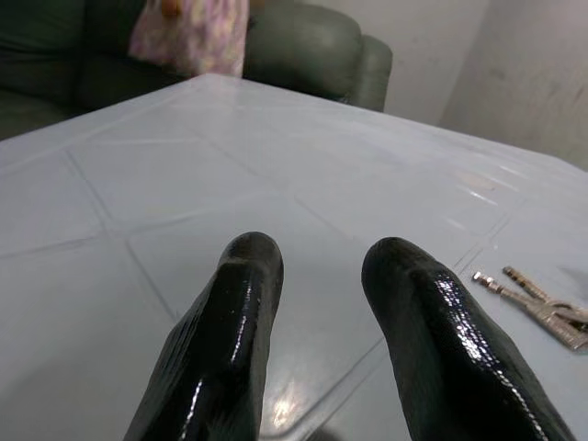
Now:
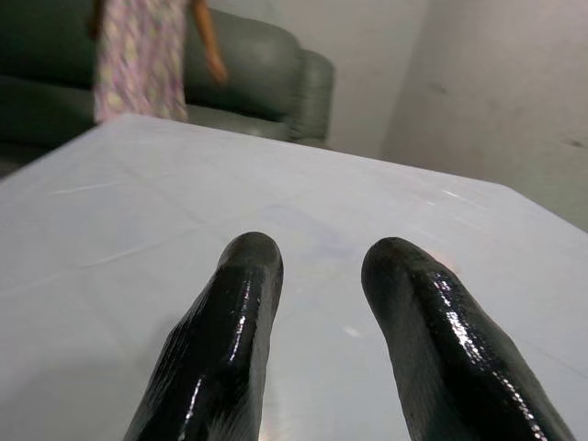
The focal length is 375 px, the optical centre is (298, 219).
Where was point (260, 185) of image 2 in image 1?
[324, 124]
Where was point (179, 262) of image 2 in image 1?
[270, 147]
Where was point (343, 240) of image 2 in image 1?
[393, 159]
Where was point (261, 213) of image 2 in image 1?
[326, 137]
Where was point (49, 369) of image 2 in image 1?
[202, 170]
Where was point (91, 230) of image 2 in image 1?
[206, 124]
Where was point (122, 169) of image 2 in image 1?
[217, 101]
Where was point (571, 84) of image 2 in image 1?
out of view
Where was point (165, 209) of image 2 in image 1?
[254, 123]
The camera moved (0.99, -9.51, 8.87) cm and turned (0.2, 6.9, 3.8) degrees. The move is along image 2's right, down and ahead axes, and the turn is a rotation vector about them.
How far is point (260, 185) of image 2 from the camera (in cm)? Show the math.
Same point in image 1: (324, 124)
Lens distortion: small
Without the rotation = (324, 124) rotated by (-0.2, -6.9, -3.8) degrees = (273, 125)
Parallax in y = 125 − 185 = -60 px
Pixels from centre = 125 − 219 = -94 px
Depth = (focal length × move down − pixels from centre × move ahead) ÷ parallax = (375 × (-9.51) − (-94) × 8.87) ÷ (-60) = (-3566.25 − (-833.78)) ÷ (-60) = -2732.47 ÷ (-60) = 45.5 cm
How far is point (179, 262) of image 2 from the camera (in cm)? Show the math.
Same point in image 1: (270, 147)
Lens distortion: small
Without the rotation = (270, 147) rotated by (-0.2, -6.9, -3.8) degrees = (219, 151)
Parallax in y = 151 − 262 = -111 px
Pixels from centre = 151 − 219 = -68 px
Depth = (focal length × move down − pixels from centre × move ahead) ÷ parallax = (375 × (-9.51) − (-68) × 8.87) ÷ (-111) = (-3566.25 − (-603.16)) ÷ (-111) = -2963.09 ÷ (-111) = 26.7 cm
